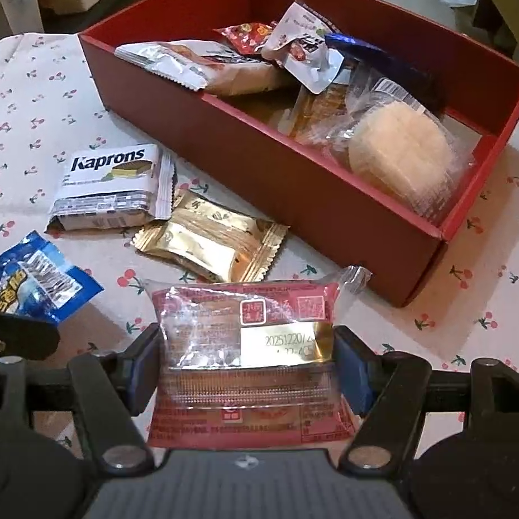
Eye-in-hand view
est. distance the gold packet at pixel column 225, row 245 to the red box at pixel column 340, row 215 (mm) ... 68
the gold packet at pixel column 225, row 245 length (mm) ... 71
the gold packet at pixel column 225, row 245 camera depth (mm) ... 231
